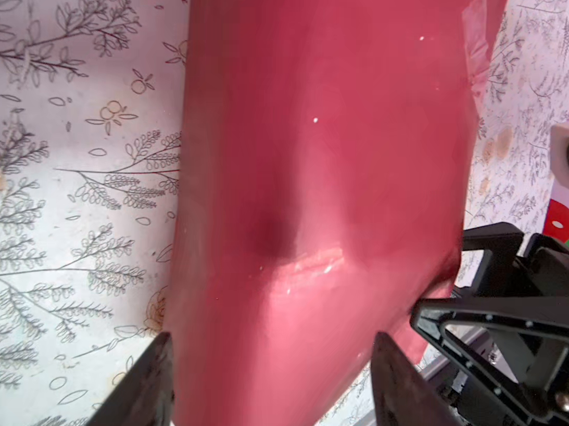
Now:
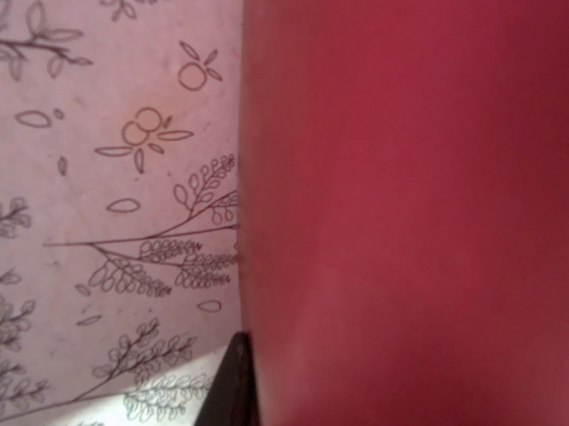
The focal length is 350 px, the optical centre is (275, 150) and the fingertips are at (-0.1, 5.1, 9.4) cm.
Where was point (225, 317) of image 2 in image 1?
[152, 229]
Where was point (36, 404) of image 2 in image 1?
[37, 266]
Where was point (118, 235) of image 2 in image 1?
[93, 168]
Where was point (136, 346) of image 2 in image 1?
[97, 239]
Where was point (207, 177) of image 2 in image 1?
[144, 141]
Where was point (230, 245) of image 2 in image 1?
[156, 183]
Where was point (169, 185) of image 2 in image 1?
[123, 143]
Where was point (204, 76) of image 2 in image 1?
[144, 87]
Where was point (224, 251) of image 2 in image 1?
[153, 187]
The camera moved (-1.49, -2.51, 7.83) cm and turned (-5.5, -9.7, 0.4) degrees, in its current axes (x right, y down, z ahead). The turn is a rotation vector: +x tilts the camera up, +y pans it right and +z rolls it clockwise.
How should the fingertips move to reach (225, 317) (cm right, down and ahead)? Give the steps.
Match in image 1: (152, 229)
Lens distortion: small
Without the rotation = (152, 229) rotated by (5.5, 9.7, -0.4) degrees = (217, 192)
Shift in y = 192 - 317 = -125 px
Pixels from centre = 192 - 150 = 42 px
Depth = (focal length × move down - pixels from centre × move ahead) / shift = (350 × (-2.51) - 42 × 7.83) / (-125) = (-878.5 - 328.86) / (-125) = -1207.36 / (-125) = 9.7 cm
Right of the camera ≈ -1.4 cm
Down from the camera ≈ 4.3 cm
Offset = (right, down, depth) - fingertips = (-1.4, 4.3, 9.7) - (-0.1, 5.1, 9.4) = (-1.3, -0.8, 0.3) cm
If I closed now, would that point be between the fingertips? maybe
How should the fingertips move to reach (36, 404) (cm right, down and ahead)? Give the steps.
Match in image 1: (37, 266)
Lens distortion: small
Without the rotation = (37, 266) rotated by (5.5, 9.7, -0.4) degrees = (121, 222)
Shift in y = 222 - 404 = -182 px
Pixels from centre = 222 - 150 = 72 px
Depth = (focal length × move down - pixels from centre × move ahead) / shift = (350 × (-2.51) - 72 × 7.83) / (-182) = (-878.5 - 563.76) / (-182) = -1442.26 / (-182) = 7.9 cm
Right of the camera ≈ -5.4 cm
Down from the camera ≈ 5.4 cm
Offset = (right, down, depth) - fingertips = (-5.4, 5.4, 7.9) - (-0.1, 5.1, 9.4) = (-5.3, 0.3, -1.5) cm
If I closed now, would that point be between the fingertips? no
